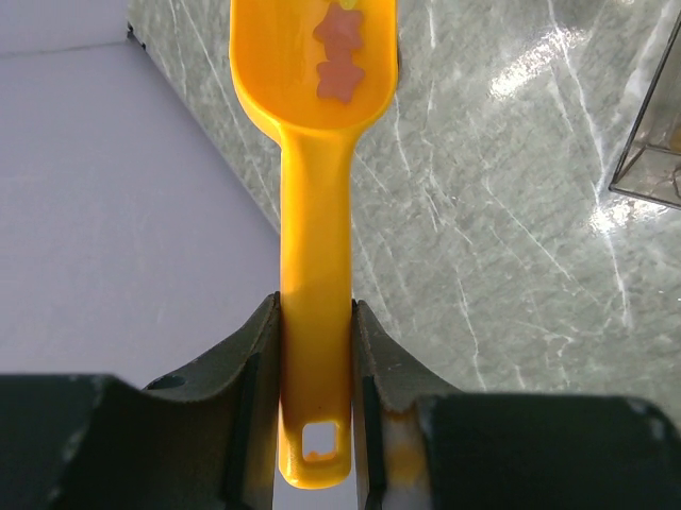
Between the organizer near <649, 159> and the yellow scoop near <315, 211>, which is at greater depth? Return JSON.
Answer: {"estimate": "organizer"}
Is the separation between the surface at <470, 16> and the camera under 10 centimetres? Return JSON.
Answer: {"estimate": false}
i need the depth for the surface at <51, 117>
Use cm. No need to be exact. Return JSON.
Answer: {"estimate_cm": 51}
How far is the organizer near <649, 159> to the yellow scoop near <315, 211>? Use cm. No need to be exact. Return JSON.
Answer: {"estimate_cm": 23}
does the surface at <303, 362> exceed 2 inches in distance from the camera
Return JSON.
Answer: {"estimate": true}
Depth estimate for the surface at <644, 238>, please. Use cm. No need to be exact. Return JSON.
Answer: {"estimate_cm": 26}
